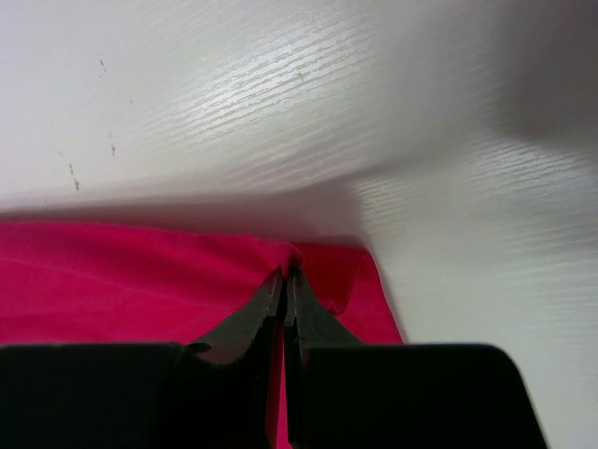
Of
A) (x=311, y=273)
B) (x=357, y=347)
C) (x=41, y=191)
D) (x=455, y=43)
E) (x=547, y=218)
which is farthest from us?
(x=41, y=191)

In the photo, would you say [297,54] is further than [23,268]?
No

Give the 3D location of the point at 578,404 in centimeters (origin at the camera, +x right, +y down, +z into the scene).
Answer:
(15.3, 9.8, 20.1)

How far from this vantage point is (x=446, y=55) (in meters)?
0.136

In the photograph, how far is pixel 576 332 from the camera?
0.179 metres

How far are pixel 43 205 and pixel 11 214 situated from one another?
40mm

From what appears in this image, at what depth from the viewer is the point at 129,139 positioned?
0.647 feet

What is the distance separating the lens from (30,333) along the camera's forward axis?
11.28 inches

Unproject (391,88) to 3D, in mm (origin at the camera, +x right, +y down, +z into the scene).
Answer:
(36, -55, 147)

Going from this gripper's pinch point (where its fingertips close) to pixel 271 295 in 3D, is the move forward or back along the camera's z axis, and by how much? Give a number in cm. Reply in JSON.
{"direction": "back", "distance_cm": 3.9}

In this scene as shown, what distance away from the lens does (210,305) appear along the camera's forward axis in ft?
0.701

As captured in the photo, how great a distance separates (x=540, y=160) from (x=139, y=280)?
0.215m

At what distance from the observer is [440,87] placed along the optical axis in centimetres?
14.2

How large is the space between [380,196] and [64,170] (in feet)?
0.626

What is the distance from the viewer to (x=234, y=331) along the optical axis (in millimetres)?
83

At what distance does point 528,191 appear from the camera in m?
0.152

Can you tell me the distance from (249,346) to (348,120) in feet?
0.374

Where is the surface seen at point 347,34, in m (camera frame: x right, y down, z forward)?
(0.018, -0.074, 0.141)

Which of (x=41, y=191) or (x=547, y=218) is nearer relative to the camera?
(x=547, y=218)

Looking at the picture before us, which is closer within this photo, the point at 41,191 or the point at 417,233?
the point at 417,233

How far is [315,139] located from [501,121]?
7.5 centimetres

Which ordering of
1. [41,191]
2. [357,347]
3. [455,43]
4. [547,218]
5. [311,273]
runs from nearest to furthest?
[357,347], [455,43], [547,218], [311,273], [41,191]

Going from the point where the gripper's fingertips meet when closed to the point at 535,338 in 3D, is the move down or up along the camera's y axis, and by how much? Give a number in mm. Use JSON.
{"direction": "down", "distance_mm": 38}

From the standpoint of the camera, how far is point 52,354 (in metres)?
0.033

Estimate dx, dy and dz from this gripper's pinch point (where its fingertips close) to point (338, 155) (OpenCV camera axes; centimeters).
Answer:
(2.2, -5.2, 1.9)

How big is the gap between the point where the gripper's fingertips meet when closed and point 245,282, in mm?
58

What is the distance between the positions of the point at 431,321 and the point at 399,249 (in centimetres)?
4.9
